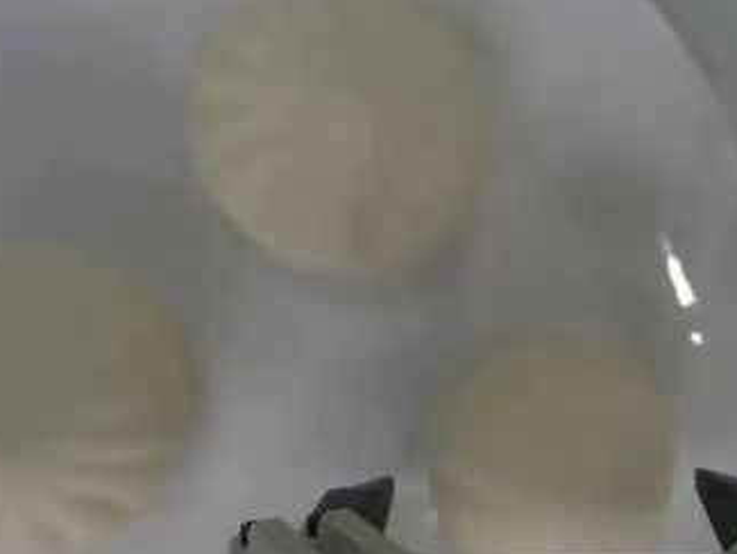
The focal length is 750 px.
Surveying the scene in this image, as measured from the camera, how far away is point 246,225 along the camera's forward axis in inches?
8.87

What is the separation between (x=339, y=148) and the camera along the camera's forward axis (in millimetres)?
226

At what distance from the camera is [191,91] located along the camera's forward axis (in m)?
0.221

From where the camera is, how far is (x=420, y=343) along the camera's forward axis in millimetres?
234

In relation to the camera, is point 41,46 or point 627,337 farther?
point 627,337

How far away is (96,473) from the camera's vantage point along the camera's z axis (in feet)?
0.736

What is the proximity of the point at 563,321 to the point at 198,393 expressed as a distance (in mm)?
113

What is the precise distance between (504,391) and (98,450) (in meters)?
0.118

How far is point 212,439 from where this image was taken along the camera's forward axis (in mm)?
228

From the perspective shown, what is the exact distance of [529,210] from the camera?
23.4cm

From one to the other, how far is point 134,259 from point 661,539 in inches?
7.75

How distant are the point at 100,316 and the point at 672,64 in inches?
7.45

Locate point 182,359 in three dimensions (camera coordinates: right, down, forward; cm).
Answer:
(-5.1, 2.4, 22.6)

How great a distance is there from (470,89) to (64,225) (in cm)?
11.9

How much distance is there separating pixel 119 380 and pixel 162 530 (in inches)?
1.77

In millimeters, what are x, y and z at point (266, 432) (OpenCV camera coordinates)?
(-29, 46, 230)

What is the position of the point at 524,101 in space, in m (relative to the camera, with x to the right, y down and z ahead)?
(0.049, -0.054, 0.230)

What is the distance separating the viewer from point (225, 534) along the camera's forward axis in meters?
0.230

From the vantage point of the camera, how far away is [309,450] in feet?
0.759
